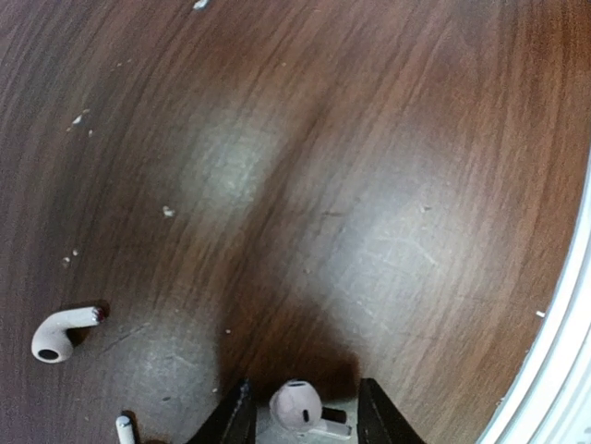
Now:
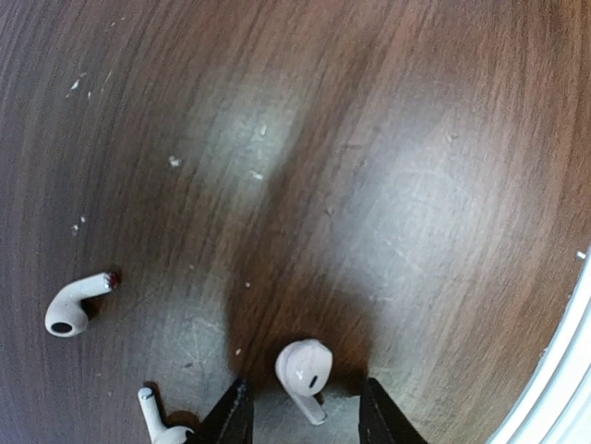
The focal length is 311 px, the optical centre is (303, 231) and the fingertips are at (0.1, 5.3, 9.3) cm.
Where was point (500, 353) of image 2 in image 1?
[458, 402]
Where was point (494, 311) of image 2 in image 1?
[453, 364]
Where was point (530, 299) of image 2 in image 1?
[489, 354]
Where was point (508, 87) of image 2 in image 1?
[482, 161]
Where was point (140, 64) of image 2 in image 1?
[142, 111]
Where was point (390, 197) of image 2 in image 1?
[363, 261]
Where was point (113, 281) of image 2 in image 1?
[100, 316]
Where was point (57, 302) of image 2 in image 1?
[44, 329]
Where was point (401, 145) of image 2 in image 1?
[377, 215]
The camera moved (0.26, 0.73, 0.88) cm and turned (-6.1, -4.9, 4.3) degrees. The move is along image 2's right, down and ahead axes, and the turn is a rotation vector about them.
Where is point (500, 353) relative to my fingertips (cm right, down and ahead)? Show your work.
In image 1: (458, 402)
Lens distortion: too large to triangulate
Estimated depth ≈ 9.6 cm
Right of the camera ≈ 7.4 cm
Down from the camera ≈ 4.6 cm
From the fingertips = (right, down, depth) - fingertips = (7.4, 4.6, 9.6) - (0.1, 5.3, 9.3) = (7.3, -0.7, 0.3) cm
Would closing now pinch that exact spot? no
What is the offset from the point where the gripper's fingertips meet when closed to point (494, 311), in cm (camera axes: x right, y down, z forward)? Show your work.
In image 1: (453, 364)
Lens distortion: too large to triangulate
Estimated depth ≈ 9.3 cm
Right of the camera ≈ 6.7 cm
Down from the camera ≈ 2.8 cm
From the fingertips = (right, down, depth) - fingertips = (6.7, 2.8, 9.3) - (0.1, 5.3, 9.3) = (6.6, -2.5, 0.0) cm
Would closing now pinch that exact spot? no
